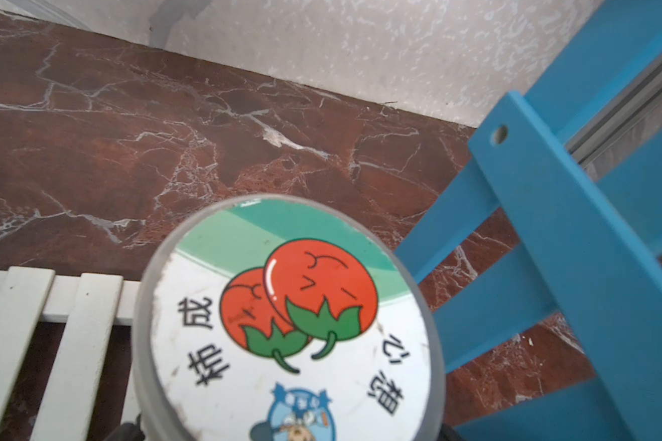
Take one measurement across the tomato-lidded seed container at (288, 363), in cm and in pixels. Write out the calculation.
Actual span ≈ 7.9 cm
Edges: (134, 371), (441, 354)
Span in the image = √((441 − 134)² + (371 − 354)²) = 307 px
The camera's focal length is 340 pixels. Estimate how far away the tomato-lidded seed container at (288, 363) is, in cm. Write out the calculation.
Depth = focal length × actual span ÷ span in the image = 340 × 7.9 ÷ 307 = 8.7 cm
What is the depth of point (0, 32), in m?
0.290
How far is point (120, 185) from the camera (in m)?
0.232
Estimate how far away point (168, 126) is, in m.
0.281
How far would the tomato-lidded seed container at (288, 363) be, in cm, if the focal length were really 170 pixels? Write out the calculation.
Depth = focal length × actual span ÷ span in the image = 170 × 7.9 ÷ 307 = 4.4 cm
